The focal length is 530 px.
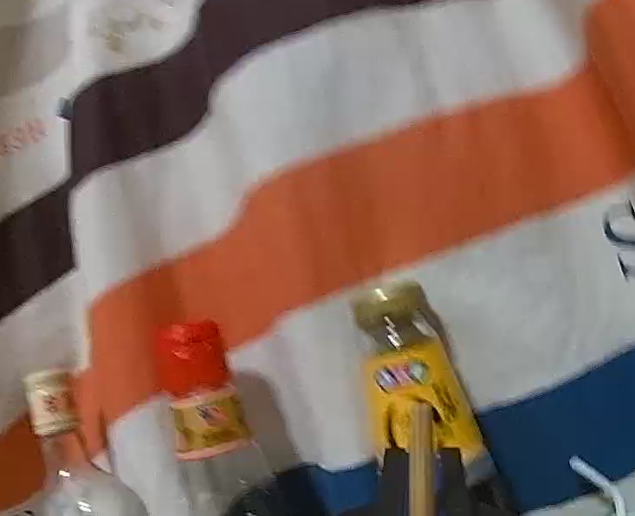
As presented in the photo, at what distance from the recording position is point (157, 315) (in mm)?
286

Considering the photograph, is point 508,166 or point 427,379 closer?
point 427,379

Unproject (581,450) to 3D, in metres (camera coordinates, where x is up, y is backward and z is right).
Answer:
(-0.093, -0.222, 0.127)

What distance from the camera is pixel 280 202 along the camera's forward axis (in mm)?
252

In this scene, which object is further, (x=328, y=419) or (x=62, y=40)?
(x=62, y=40)

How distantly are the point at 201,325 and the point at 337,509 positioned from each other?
0.113 metres

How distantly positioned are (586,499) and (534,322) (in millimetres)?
98

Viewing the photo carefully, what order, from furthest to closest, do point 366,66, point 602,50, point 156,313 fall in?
point 156,313 → point 366,66 → point 602,50

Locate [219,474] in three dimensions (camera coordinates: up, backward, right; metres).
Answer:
(-0.102, -0.239, -0.050)

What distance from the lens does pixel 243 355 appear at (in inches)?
11.83

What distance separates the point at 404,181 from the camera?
246 mm

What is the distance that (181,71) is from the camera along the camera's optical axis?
1.018 ft

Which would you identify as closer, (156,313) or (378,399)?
(378,399)

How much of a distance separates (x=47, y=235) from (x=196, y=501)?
8.81 inches

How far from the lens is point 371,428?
231mm

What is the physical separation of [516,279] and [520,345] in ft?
0.103

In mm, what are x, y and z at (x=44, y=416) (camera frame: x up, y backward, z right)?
(-82, -263, -158)

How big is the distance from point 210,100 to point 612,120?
213 mm

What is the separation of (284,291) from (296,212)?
0.038 m

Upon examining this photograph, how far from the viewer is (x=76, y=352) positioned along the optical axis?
1.162 ft

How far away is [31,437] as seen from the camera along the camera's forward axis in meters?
0.340

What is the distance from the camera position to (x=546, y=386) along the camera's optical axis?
9.02 inches

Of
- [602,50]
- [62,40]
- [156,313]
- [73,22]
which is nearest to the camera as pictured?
[602,50]
